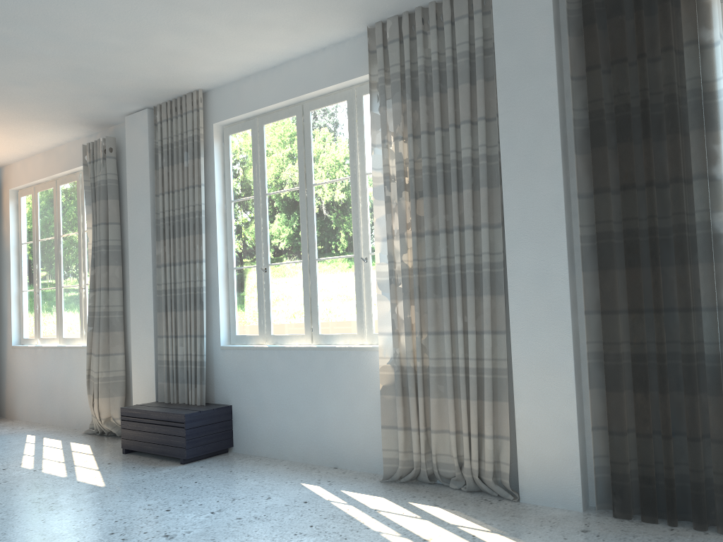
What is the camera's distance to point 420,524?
3.44 metres

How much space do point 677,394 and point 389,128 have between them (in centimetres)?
250

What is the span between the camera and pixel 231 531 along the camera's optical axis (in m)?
3.47

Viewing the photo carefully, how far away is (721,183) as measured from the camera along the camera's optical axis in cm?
323

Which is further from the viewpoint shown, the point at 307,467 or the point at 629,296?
the point at 307,467

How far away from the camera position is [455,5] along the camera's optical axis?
13.4 ft

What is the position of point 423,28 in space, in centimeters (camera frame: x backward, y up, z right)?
(-425, 170, 42)

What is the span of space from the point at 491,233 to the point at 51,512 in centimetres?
329

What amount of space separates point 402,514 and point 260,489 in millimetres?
1126

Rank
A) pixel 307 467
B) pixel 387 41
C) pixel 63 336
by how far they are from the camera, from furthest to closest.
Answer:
pixel 63 336 > pixel 307 467 > pixel 387 41

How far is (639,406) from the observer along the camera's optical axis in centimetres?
333

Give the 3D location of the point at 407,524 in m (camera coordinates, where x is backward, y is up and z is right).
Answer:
(-3.45, -1.35, 0.25)

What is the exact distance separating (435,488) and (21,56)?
14.4ft

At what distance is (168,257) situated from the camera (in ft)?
19.2

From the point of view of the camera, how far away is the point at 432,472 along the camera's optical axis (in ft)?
13.7

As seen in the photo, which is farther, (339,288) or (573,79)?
(339,288)

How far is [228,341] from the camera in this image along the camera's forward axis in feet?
18.4

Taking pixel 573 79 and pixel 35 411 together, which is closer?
pixel 573 79

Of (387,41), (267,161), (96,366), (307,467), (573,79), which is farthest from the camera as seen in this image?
(96,366)

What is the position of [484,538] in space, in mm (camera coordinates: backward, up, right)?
(-3198, -1324, 629)

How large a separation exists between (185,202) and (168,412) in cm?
188

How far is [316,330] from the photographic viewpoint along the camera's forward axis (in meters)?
5.01

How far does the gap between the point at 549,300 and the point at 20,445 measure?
5.32 meters
